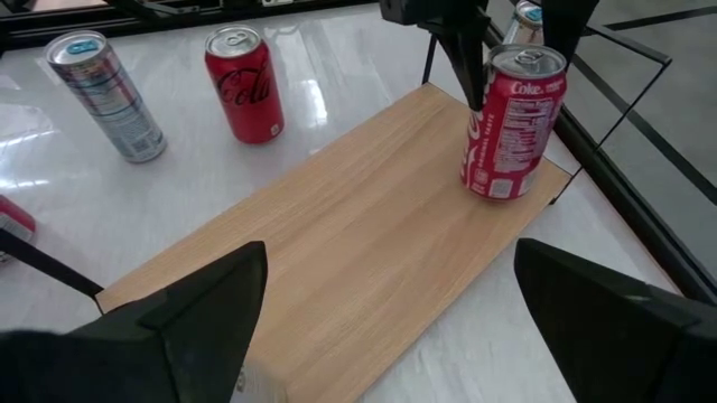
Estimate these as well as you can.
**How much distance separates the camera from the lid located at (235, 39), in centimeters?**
About 36.0 cm.

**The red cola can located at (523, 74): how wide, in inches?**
About 2.3 in.

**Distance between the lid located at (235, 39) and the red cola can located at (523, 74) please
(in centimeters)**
About 27.0 cm.

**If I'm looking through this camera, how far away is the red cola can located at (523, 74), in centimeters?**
About 26.0 cm.

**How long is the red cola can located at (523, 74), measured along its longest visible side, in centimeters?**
About 13.1 cm.

